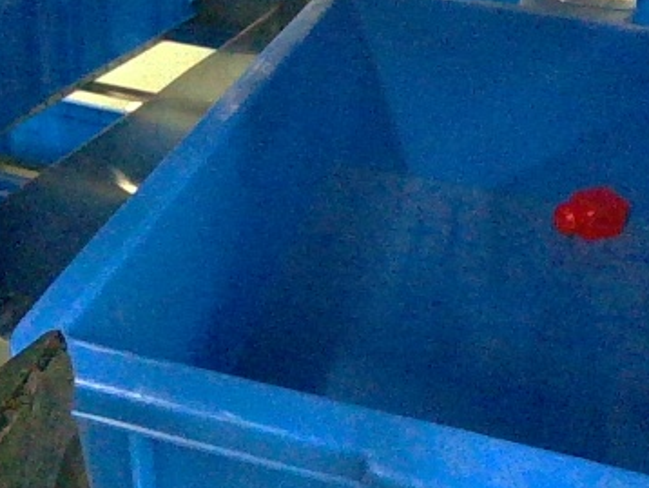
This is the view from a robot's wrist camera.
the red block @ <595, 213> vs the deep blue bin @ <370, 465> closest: deep blue bin
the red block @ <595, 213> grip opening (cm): 6
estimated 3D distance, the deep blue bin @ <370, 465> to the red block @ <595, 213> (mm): 477
